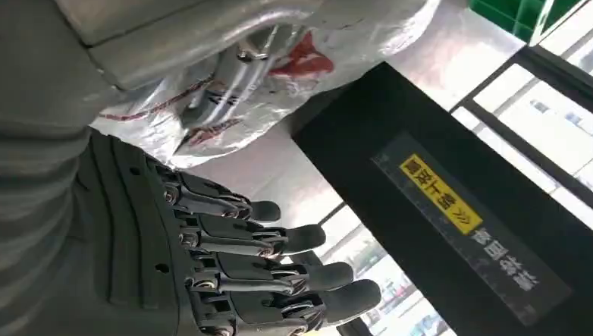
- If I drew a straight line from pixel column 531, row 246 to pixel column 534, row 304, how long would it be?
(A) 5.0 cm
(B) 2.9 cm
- A
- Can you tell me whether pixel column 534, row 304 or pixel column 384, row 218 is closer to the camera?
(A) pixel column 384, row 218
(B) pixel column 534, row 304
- B
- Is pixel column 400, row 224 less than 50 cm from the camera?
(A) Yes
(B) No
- A
